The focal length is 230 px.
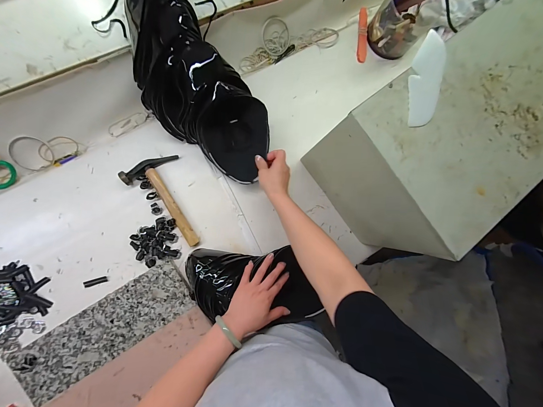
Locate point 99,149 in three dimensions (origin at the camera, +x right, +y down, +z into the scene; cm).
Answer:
(-42.7, -13.4, 57.2)

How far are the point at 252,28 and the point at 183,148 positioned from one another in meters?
0.365

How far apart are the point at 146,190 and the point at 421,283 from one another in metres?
1.595

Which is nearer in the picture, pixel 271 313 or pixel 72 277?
pixel 271 313

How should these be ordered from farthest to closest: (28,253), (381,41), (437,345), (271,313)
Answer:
(437,345) > (381,41) > (28,253) > (271,313)

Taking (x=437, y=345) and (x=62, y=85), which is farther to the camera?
(x=437, y=345)

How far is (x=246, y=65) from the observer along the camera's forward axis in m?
0.674

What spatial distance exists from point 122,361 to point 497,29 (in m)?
0.989

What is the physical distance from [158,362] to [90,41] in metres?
0.723

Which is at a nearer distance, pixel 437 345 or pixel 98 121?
pixel 98 121

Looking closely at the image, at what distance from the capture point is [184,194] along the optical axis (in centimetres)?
59.1

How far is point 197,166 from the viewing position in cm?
59.6

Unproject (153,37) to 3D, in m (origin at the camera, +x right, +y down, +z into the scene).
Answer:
(-0.232, -0.325, 0.451)

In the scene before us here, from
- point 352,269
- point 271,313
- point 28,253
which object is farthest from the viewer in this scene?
point 28,253

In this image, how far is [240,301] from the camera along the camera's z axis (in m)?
0.463

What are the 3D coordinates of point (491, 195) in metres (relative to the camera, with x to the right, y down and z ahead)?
(0.367, -0.014, 0.385)

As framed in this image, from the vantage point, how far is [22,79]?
46.5cm

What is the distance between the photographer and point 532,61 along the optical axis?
0.412 m

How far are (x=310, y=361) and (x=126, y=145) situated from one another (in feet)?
2.009

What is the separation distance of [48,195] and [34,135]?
0.145 meters

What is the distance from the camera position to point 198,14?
1.705 ft

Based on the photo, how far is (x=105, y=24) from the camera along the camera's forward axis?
1.619 feet

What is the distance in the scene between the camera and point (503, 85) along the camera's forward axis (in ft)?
1.324
